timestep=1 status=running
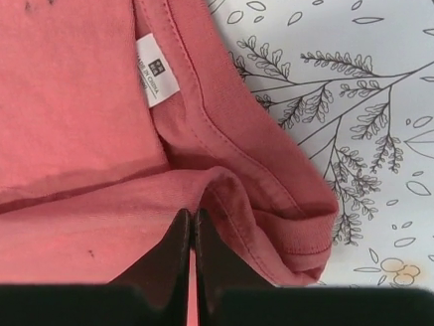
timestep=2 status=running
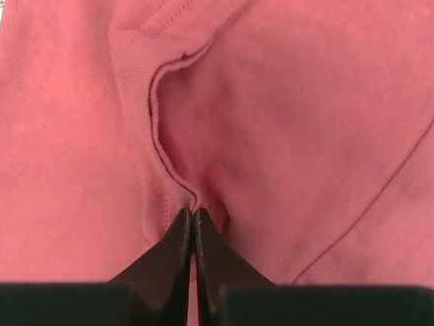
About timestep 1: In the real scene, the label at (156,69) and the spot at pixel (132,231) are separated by 8cm, point to point.
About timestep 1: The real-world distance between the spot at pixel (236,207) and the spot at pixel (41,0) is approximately 12cm.
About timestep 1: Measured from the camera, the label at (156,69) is 16cm away.
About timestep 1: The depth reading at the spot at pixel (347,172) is 16cm.
